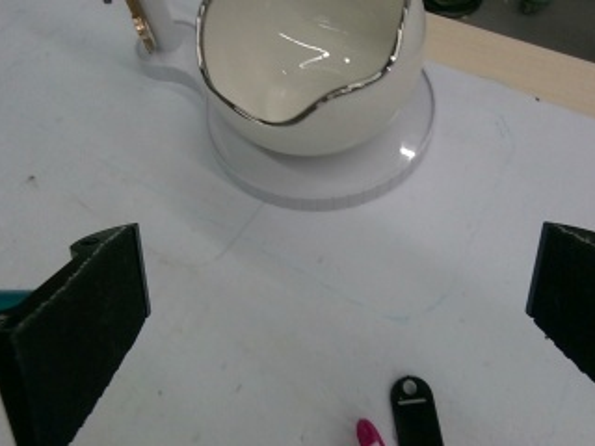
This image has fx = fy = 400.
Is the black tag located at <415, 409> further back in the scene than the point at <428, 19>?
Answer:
No
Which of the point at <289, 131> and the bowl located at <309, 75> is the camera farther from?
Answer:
Of the point at <289, 131> and the bowl located at <309, 75>, the more remote from the camera is the bowl located at <309, 75>.
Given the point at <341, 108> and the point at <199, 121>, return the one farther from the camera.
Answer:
Comparing how far the point at <341, 108> and the point at <199, 121> are from the camera, the farther is the point at <199, 121>.
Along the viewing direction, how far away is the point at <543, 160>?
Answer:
The point at <543, 160> appears at a camera distance of 0.274 m.
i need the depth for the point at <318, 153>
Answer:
The distance between the lens and the point at <318, 153> is 0.241 m.
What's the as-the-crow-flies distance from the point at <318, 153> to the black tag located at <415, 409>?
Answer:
The distance of the point at <318, 153> from the black tag located at <415, 409> is about 0.149 m.
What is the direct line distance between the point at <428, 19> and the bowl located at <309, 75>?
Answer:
In the real scene, the point at <428, 19> and the bowl located at <309, 75> are separated by 0.156 m, point to point.
